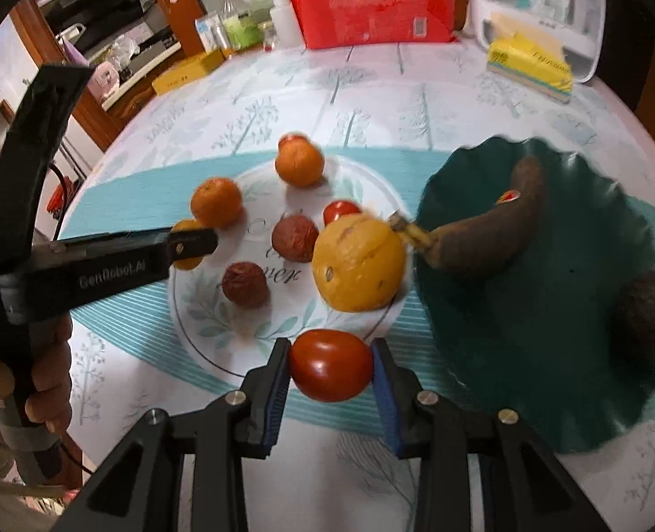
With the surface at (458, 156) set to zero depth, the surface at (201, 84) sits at 28 cm.
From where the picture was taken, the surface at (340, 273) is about 14 cm away.
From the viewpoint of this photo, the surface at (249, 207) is 23 cm away.
